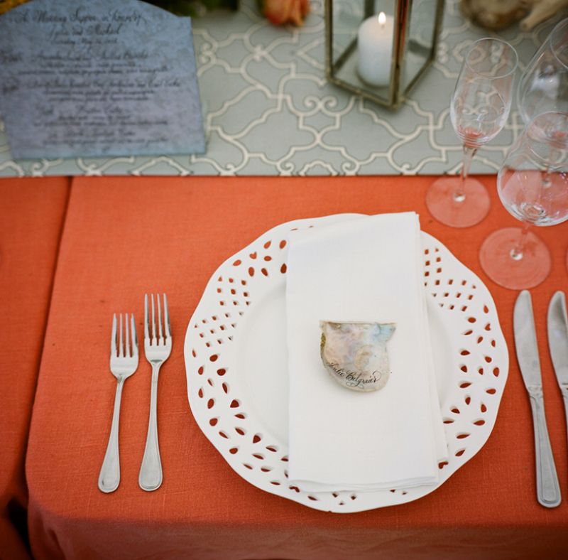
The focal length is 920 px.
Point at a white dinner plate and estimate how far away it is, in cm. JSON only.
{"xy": [260, 364], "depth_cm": 89.5}
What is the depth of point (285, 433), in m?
0.857
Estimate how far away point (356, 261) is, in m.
0.924
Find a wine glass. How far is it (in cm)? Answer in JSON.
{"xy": [474, 128], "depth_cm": 97.3}
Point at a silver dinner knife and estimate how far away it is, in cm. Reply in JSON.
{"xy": [536, 399], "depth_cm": 87.9}
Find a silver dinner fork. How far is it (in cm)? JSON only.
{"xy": [156, 360], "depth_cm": 91.3}
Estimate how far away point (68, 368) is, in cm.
92.4
